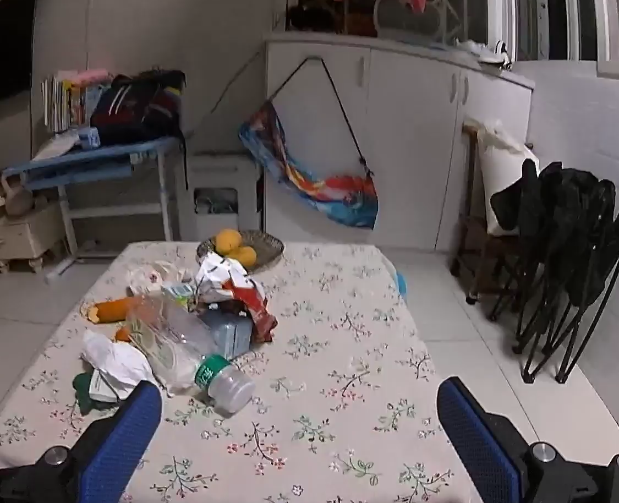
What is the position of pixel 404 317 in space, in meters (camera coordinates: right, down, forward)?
(0.151, 0.103, 0.514)

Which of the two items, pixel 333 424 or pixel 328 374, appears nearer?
pixel 333 424

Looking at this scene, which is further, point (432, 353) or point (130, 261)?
point (432, 353)

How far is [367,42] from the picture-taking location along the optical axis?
118.2 centimetres

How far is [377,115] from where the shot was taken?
4.209 feet

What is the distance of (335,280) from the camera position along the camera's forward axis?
0.624 m

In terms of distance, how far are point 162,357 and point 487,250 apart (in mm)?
1186

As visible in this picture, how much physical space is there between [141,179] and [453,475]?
1.485 meters

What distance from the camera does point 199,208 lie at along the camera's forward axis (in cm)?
137.8

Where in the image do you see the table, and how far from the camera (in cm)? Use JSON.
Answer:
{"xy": [328, 442], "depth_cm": 28.5}

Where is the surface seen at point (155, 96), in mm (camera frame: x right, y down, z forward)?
(-640, -678, 1225)

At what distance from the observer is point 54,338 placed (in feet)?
1.244

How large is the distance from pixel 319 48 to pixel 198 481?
138.2 cm

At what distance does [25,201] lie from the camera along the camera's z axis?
1207mm

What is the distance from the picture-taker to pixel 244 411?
1.046 ft

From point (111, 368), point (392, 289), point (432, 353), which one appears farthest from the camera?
point (432, 353)

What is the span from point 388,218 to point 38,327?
5.163ft

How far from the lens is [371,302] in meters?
0.555
